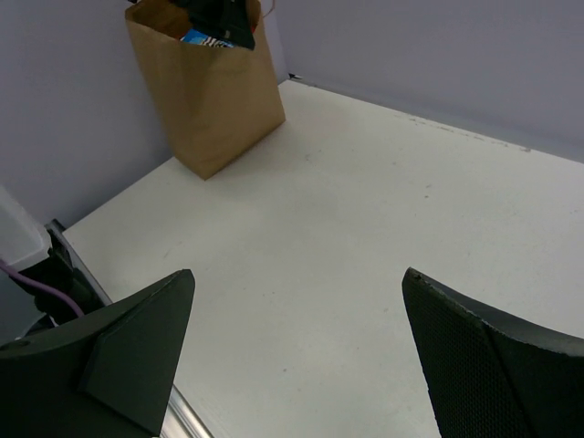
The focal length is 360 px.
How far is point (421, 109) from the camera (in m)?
0.802
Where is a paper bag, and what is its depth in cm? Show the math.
Position in the image: (214, 109)
Edge pixels: (151, 96), (271, 60)
Apparent size = sqrt((271 - 151)^2 + (96 - 60)^2) = 125 px
True size: about 25.6 cm
Distance from the camera = focal length * true size / apparent size = 360 * 25.6 / 125 = 73.7 cm
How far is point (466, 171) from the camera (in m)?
0.646
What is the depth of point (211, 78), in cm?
66.6
